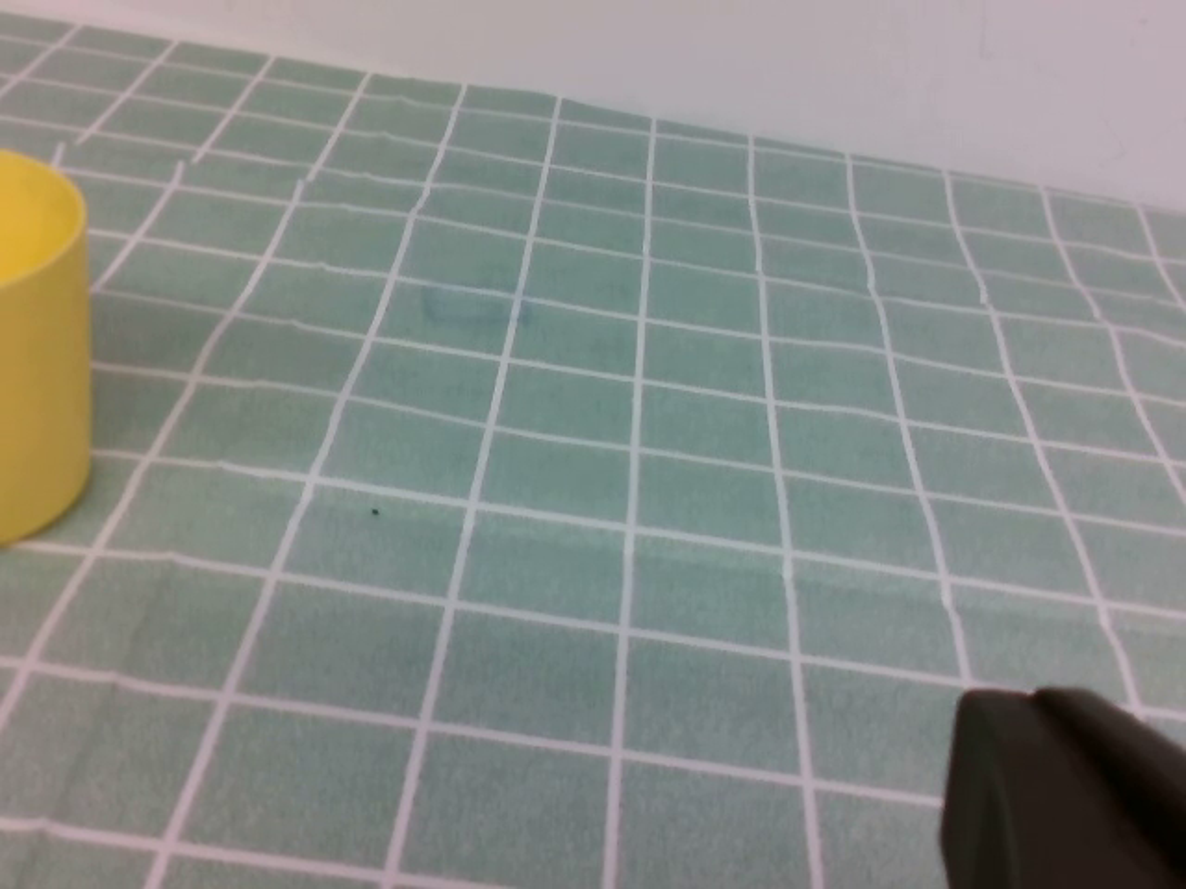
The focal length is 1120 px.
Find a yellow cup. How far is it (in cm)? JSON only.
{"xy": [37, 350], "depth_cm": 26.8}
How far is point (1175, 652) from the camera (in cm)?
33.6
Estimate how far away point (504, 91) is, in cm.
57.1
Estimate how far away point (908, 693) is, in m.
0.31
